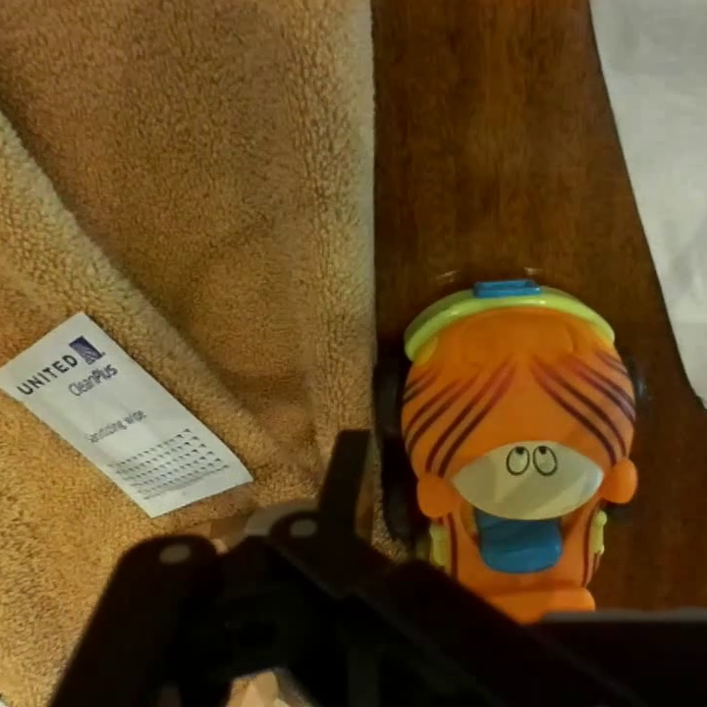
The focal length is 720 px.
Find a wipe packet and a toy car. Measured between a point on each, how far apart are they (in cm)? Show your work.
Wipe packet: pixel (120, 414), depth ≈ 24.8 cm
Toy car: pixel (521, 411), depth ≈ 21.7 cm
Gap in the image plane ≈ 13.4 cm
Depth gap = 24.8 − 21.7 = 3.1 cm
Straight-line distance = √(gap in the image plane² + depth gap²) = √(13.4² + 3.1²) = 13.8 cm
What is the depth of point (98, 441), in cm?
26.0
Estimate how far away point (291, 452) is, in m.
0.269
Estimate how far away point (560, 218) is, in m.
0.254
